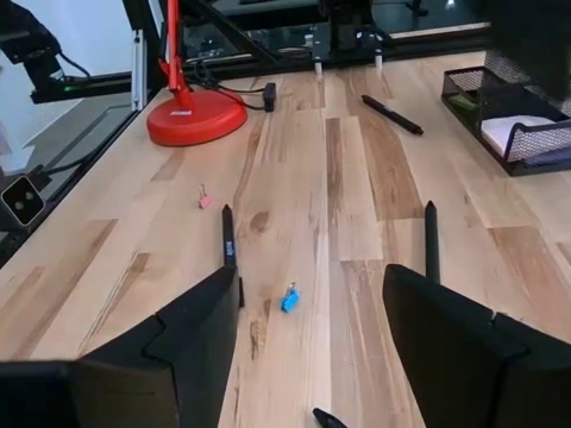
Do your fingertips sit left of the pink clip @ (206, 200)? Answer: No.
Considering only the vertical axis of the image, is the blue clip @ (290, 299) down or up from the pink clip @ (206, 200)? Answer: down
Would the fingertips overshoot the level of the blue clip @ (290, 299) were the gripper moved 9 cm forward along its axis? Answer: No.
